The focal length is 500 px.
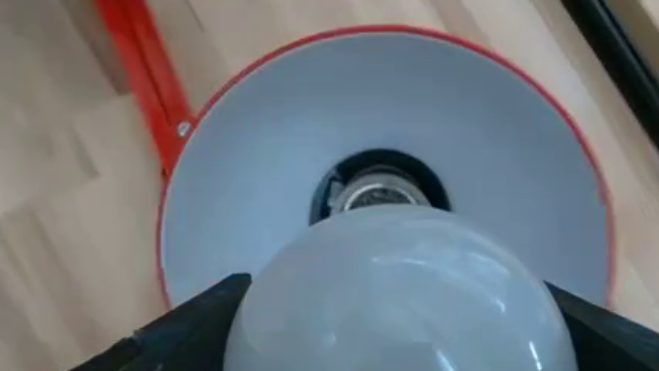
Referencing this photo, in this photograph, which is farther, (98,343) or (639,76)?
(639,76)

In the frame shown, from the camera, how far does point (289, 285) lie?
0.258 feet

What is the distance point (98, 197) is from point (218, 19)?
0.117 metres

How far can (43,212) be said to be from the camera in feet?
0.701

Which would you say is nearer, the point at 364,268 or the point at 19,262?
the point at 364,268

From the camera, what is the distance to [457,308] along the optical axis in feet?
0.239

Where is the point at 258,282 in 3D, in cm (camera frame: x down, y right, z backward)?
(1.6, -1.2, -8.5)

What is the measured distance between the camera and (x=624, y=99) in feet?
1.255

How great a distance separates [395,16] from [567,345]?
278mm

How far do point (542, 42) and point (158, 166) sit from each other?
283 mm

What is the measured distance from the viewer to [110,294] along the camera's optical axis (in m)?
0.212

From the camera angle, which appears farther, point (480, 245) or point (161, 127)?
point (161, 127)

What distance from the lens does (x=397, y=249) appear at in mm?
78

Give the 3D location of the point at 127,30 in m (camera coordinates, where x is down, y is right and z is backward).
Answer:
(-0.072, -0.095, -0.242)

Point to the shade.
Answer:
(380, 119)

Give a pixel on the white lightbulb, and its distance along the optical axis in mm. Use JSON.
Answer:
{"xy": [395, 359], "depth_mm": 70}

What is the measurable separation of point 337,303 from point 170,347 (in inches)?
0.97

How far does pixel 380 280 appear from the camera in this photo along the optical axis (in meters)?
0.075

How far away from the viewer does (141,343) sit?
7.2 centimetres
